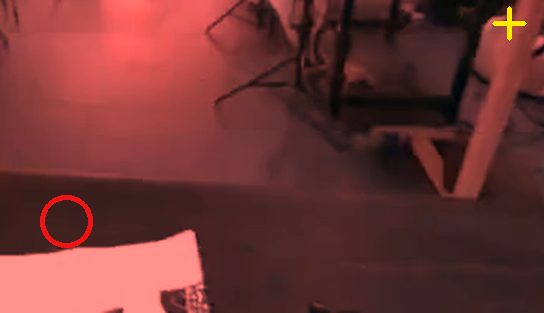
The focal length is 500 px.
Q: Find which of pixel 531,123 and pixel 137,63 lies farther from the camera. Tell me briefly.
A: Pixel 137,63, I'd say.
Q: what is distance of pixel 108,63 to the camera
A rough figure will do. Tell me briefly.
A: Roughly 9 feet.
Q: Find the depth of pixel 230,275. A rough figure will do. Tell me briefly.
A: I'd say 1 foot.
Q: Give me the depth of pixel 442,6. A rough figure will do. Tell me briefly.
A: The depth is 12 feet.
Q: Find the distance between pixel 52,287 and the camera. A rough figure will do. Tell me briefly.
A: Close to 1 foot.
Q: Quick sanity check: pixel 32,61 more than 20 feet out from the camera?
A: No.
